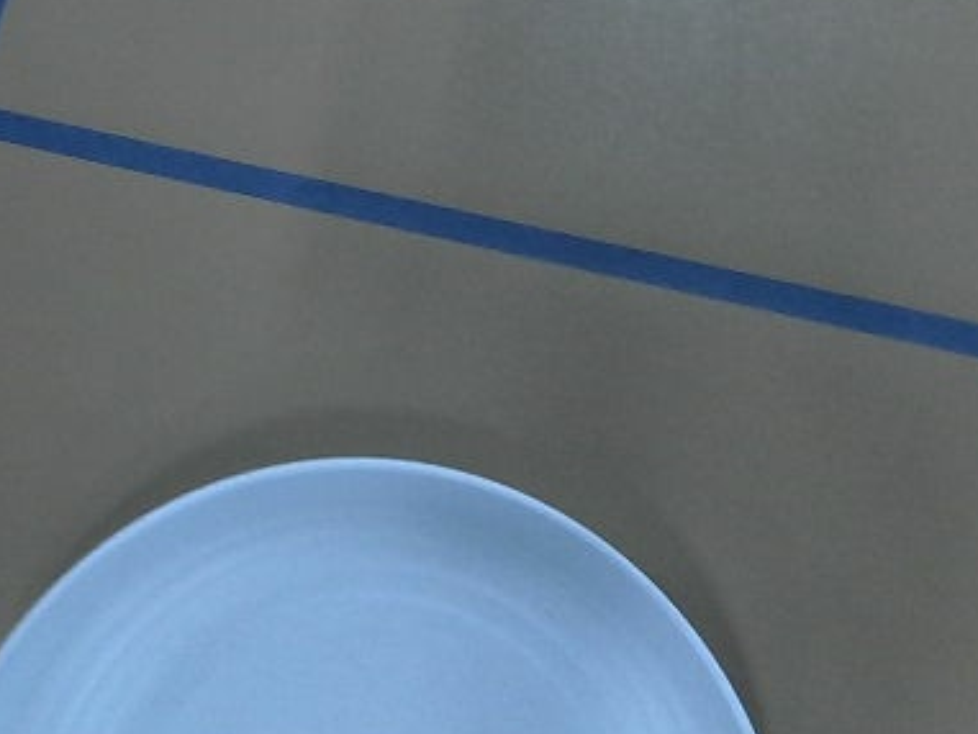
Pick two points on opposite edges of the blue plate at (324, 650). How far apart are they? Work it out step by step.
Actual size ≈ 19.0 cm
Opposite edges: (1, 651), (707, 651)
Size in pixels = 707 − 1 = 706 px
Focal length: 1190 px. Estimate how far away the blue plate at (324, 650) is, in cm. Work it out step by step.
Depth = focal length × actual size / size in pixels = 1190 × 19.0 / 706 = 32.0 cm
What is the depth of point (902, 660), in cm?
34.0
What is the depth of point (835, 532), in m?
0.35
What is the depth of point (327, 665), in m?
0.34
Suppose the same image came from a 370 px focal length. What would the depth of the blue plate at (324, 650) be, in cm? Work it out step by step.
Depth = focal length × actual size / size in pixels = 370 × 19.0 / 706 = 10.0 cm
